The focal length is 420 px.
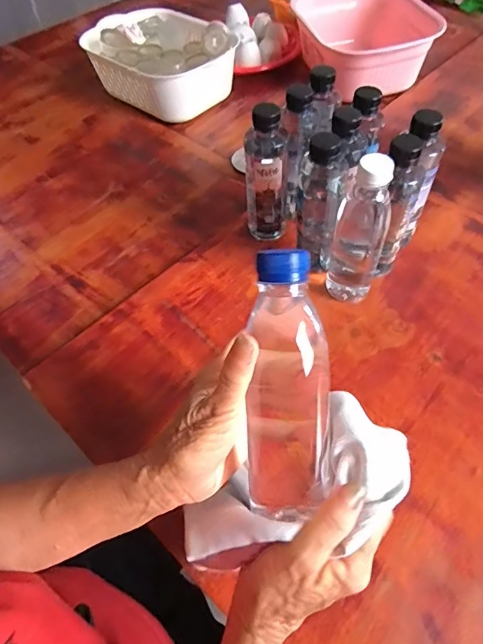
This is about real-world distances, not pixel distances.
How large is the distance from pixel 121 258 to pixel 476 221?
514 millimetres

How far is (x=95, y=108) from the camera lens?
2.851 ft

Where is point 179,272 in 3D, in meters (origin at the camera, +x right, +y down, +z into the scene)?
(-0.082, -0.066, 0.563)

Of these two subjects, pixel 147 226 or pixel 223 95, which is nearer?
pixel 147 226

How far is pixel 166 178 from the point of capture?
729mm

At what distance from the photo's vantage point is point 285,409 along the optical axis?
312 mm

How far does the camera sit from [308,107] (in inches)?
19.55

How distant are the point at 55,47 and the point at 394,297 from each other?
3.419 ft

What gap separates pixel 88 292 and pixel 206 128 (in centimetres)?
42.0

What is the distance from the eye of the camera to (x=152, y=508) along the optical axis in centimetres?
27.5

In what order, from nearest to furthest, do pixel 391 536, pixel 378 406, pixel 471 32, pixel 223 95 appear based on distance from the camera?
pixel 391 536, pixel 378 406, pixel 223 95, pixel 471 32

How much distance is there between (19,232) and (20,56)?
626 mm

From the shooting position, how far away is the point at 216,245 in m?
0.589

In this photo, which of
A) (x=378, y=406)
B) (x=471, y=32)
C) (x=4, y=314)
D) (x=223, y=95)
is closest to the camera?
(x=378, y=406)

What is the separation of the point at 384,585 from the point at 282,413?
185 millimetres

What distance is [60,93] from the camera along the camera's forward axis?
918 mm

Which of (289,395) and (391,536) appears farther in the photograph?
(391,536)

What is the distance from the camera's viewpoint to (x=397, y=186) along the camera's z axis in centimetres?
44.3

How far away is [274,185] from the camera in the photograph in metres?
0.520

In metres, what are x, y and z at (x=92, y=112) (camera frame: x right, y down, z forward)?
(-0.301, -0.424, 0.862)

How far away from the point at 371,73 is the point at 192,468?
2.525 ft

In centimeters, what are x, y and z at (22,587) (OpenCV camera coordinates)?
(-14.1, 17.2, 27.7)

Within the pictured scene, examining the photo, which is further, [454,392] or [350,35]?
[350,35]
